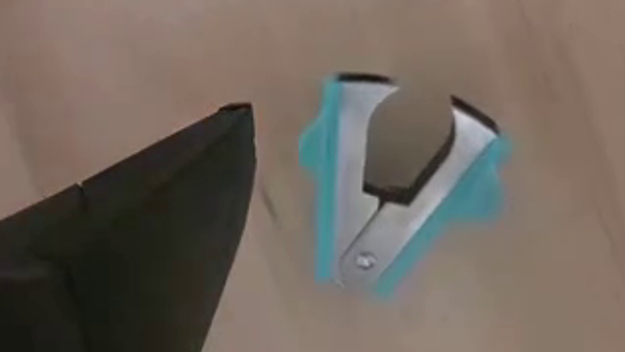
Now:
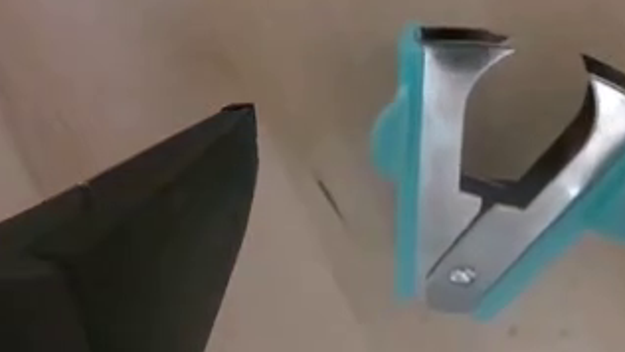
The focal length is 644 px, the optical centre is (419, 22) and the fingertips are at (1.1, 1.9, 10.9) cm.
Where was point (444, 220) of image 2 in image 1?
[352, 215]
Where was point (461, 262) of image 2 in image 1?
[364, 249]
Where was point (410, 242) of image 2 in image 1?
[327, 234]
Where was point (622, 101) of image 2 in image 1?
[473, 126]
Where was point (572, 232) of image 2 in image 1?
[443, 225]
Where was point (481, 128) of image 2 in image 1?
[378, 146]
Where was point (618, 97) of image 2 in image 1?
[470, 123]
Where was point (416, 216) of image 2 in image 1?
[332, 212]
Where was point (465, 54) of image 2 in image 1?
[368, 89]
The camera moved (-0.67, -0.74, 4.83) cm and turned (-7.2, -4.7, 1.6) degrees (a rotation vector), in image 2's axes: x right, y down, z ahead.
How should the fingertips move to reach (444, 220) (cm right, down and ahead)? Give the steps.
In image 1: (352, 215)
Lens distortion: small
With the camera's turn undone = (352, 215) rotated by (7.2, 4.7, -1.6) degrees = (410, 130)
Parallax in y = 130 - 220 = -90 px
Pixels from centre = 130 - 22 = 108 px
Depth = (focal length × move down - pixels from centre × move ahead) / parallax = (644 × (-0.74) - 108 × 4.83) / (-90) = (-476.56 - 521.64) / (-90) = -998.2 / (-90) = 11.1 cm
Right of the camera = (x - centre x) × depth / focal length = (444 - 419) × 11.1 / 644 = 0.4 cm
Down from the camera = (y - centre y) × depth / focal length = (220 - 22) × 11.1 / 644 = 3.4 cm
From the fingertips = (right, down, depth) - fingertips = (0.4, 3.4, 11.1) - (1.1, 1.9, 10.9) = (-0.7, 1.5, 0.2) cm
Between the fingers? maybe
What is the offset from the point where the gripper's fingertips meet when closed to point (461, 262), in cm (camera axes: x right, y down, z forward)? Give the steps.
In image 1: (364, 249)
Lens distortion: small
With the camera's turn undone = (364, 249) rotated by (7.2, 4.7, -1.6) degrees = (423, 161)
Parallax in y = 161 - 262 = -101 px
Pixels from centre = 161 - 22 = 139 px
Depth = (focal length × move down - pixels from centre × move ahead) / parallax = (644 × (-0.74) - 139 × 4.83) / (-101) = (-476.56 - 671.37) / (-101) = -1147.93 / (-101) = 11.4 cm
Right of the camera = (x - centre x) × depth / focal length = (461 - 419) × 11.4 / 644 = 0.7 cm
Down from the camera = (y - centre y) × depth / focal length = (262 - 22) × 11.4 / 644 = 4.2 cm
From the fingertips = (right, down, depth) - fingertips = (0.7, 4.2, 11.4) - (1.1, 1.9, 10.9) = (-0.4, 2.3, 0.5) cm
Between the fingers? no
